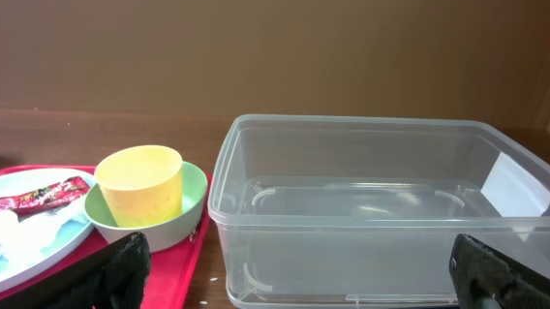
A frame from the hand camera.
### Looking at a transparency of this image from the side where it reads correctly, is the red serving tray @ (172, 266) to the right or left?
left

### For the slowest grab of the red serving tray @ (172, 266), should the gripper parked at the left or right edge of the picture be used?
right

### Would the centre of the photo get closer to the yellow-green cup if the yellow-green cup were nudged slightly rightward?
yes

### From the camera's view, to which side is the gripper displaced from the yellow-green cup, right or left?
right

